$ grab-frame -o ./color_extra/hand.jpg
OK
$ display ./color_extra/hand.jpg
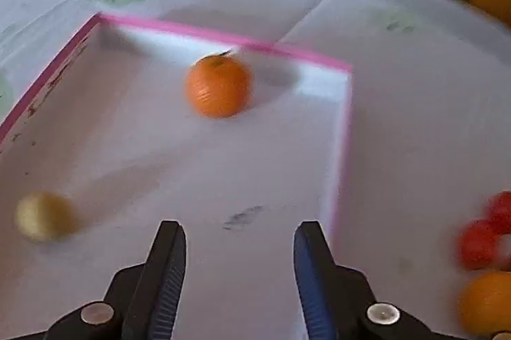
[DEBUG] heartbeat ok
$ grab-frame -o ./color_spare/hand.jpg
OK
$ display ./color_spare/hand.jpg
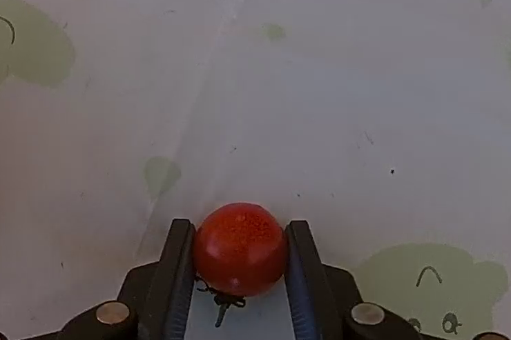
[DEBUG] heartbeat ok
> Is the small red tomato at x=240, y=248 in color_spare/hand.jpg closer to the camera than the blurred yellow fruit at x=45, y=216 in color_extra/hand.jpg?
yes
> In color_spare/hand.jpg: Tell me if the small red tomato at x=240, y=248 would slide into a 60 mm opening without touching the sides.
yes
